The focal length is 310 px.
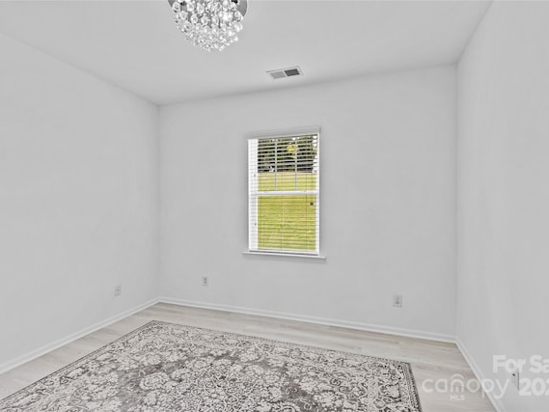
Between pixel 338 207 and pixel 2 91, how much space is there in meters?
3.10

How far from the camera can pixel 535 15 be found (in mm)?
1451

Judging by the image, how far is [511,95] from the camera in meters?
1.70

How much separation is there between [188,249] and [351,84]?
282cm

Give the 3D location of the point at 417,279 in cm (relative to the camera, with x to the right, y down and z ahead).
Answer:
(143, 73, 301)

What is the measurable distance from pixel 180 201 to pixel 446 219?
3139mm

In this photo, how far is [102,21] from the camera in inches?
90.6

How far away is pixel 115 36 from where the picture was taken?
2.49 m

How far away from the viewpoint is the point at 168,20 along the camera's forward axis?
2.28 metres

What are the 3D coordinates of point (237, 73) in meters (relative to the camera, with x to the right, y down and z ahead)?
(-0.37, -1.36, 3.15)

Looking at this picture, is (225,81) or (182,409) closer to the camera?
(182,409)

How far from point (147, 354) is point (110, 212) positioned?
5.35 feet

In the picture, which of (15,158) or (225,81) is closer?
(15,158)

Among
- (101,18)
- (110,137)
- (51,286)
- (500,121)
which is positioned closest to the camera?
(500,121)

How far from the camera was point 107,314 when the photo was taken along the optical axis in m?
3.45

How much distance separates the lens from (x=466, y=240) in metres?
2.56

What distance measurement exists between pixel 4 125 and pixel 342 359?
10.9 feet

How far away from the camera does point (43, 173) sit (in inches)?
110

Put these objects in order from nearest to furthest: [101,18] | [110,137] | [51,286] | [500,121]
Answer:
[500,121], [101,18], [51,286], [110,137]

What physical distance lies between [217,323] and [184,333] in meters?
0.39

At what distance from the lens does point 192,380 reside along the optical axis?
2.32m

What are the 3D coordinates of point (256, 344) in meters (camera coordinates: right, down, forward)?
(-0.17, 1.31, 2.88)

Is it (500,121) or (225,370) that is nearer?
(500,121)
